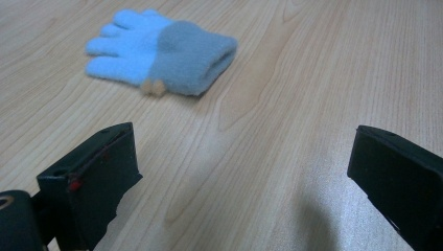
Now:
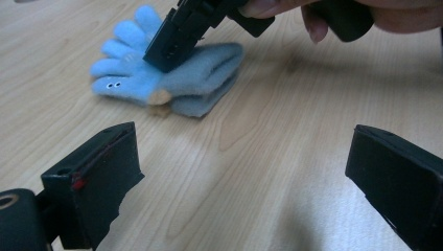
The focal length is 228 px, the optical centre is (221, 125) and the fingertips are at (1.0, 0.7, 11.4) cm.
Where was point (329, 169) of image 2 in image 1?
[335, 148]
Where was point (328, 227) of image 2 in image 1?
[334, 206]
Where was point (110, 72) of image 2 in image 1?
[102, 59]
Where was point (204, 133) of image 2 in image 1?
[202, 112]
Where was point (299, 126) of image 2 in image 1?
[302, 103]
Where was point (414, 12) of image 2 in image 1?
out of view
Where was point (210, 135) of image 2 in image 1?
[209, 114]
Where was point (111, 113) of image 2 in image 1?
[103, 94]
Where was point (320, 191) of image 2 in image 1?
[325, 171]
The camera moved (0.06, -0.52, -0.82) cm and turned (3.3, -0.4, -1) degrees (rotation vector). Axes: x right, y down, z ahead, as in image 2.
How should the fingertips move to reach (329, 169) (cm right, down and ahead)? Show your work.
Match in image 1: (335, 148)
Lens distortion: small
Without the rotation = (335, 148) rotated by (-3.3, 0.4, 1) degrees = (337, 163)
Disparity in x = 337 - 329 = 8 px, too small to triangulate
Depth by eye: about 13.5 cm
Right of the camera = (x - centre x) * depth / focal length = (329 - 221) * 13.5 / 228 = 6.4 cm
Down from the camera = (y - centre y) * depth / focal length = (169 - 125) * 13.5 / 228 = 2.6 cm
Offset = (right, down, depth) - fingertips = (6.4, 2.6, 13.5) - (1.0, 0.7, 11.4) = (5.4, 1.9, 2.1) cm
Would the fingertips close on that exact spot? no
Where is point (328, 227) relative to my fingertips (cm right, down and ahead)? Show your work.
Match in image 1: (334, 206)
Lens distortion: small
Without the rotation = (334, 206) rotated by (-3.3, 0.4, 1) degrees = (337, 223)
Disparity in x = 337 - 328 = 9 px, too small to triangulate
Depth by eye: about 11.6 cm
Right of the camera = (x - centre x) * depth / focal length = (328 - 221) * 11.6 / 228 = 5.4 cm
Down from the camera = (y - centre y) * depth / focal length = (227 - 125) * 11.6 / 228 = 5.2 cm
Offset = (right, down, depth) - fingertips = (5.4, 5.2, 11.6) - (1.0, 0.7, 11.4) = (4.4, 4.5, 0.2) cm
Would the fingertips close on that exact spot? no
